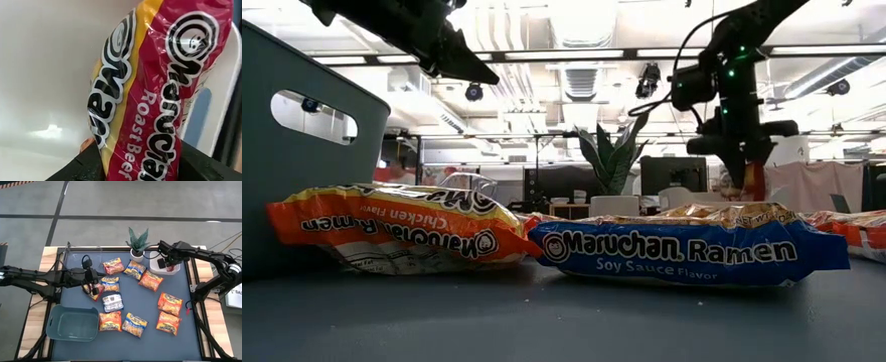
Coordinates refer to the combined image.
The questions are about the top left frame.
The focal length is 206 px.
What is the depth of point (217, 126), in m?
0.14
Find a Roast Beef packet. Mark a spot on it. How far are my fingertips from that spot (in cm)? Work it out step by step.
Where the fingertips would meet: pixel (141, 144), depth ≈ 10.9 cm
Roast Beef packet: pixel (157, 98), depth ≈ 6.5 cm
Ahead = object depth - fingertip depth = 6.5 - 10.9 = -4.4 cm
Right of the fingertips ≈ 0.1 cm
Down from the fingertips ≈ -2.2 cm
Distance = √(ahead² + right² + down²) = √((-4.4)² + 0.1² + (-2.2)²) = 4.9 cm
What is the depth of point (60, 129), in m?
0.18
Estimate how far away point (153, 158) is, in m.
0.07
